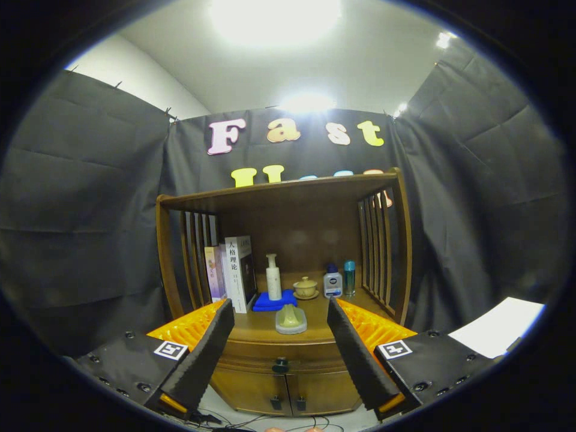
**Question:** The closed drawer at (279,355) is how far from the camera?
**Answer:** 32.9 centimeters

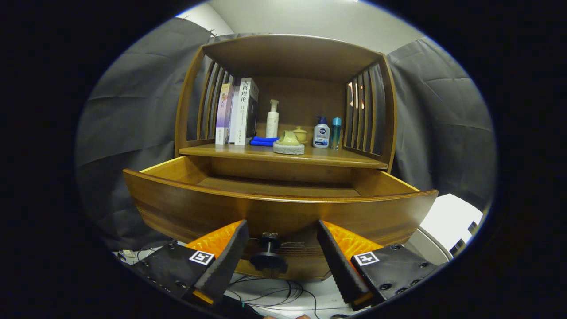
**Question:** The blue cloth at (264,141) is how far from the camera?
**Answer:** 47.0 centimeters

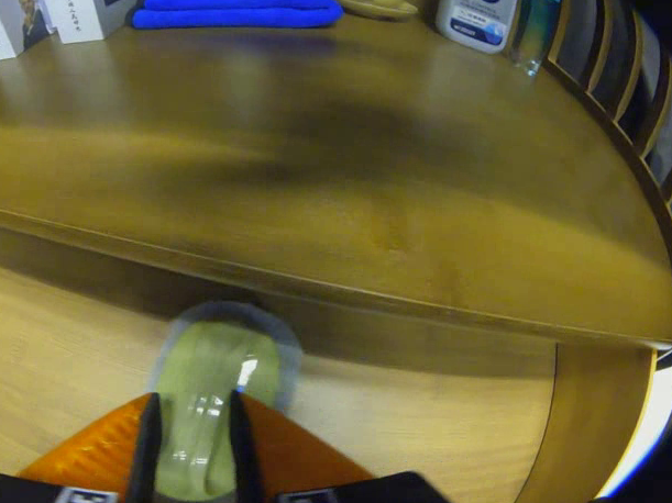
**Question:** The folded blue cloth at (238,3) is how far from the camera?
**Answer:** 17.1 centimeters

